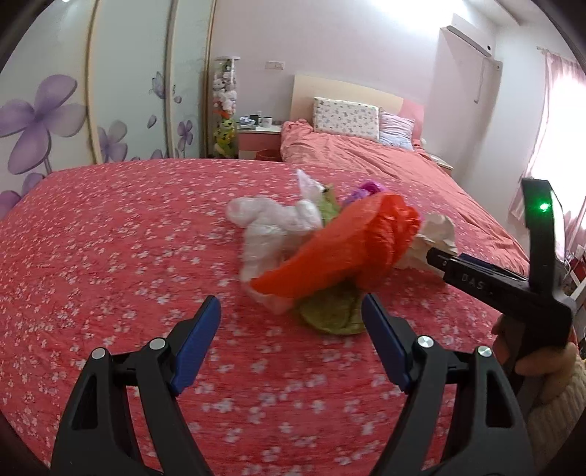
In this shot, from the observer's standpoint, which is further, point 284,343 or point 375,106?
point 375,106

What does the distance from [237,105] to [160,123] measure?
1038 millimetres

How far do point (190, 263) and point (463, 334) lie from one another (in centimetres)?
30.9

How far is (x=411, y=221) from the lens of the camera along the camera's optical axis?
181 mm

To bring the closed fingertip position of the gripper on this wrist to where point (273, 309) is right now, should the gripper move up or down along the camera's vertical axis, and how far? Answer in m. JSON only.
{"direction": "down", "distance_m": 0.024}

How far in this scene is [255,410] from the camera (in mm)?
121

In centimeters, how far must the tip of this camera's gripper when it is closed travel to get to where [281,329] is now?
6.3

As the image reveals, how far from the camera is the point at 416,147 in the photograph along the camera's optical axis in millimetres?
2059

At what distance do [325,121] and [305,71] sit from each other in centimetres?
62.1

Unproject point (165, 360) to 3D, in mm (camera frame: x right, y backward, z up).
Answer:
(-46, -63, -43)

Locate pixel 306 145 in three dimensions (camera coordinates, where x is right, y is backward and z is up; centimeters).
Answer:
(9.9, -150.0, 66.2)

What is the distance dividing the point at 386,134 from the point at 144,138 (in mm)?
2123

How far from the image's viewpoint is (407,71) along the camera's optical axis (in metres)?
1.745

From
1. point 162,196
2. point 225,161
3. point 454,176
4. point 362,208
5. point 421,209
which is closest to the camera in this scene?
point 362,208

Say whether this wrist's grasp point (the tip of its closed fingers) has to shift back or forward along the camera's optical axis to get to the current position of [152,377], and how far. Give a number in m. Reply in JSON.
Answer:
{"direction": "back", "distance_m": 0.079}

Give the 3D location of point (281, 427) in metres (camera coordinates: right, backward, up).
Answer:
(-0.007, -0.113, -0.126)

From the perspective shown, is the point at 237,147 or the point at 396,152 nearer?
the point at 396,152

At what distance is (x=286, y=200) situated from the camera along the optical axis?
0.345 metres

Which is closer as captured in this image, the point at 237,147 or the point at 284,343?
the point at 284,343

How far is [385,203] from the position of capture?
17.5 centimetres

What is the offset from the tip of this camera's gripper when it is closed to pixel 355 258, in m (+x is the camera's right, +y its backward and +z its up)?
(0.046, -0.030, 0.021)

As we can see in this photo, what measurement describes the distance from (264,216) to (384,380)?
7.79 inches

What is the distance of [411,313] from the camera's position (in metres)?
0.201

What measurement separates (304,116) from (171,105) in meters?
1.291

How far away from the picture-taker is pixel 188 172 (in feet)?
1.297

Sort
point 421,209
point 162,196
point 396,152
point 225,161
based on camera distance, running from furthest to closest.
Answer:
1. point 396,152
2. point 225,161
3. point 421,209
4. point 162,196

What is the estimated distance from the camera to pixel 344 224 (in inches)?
6.26
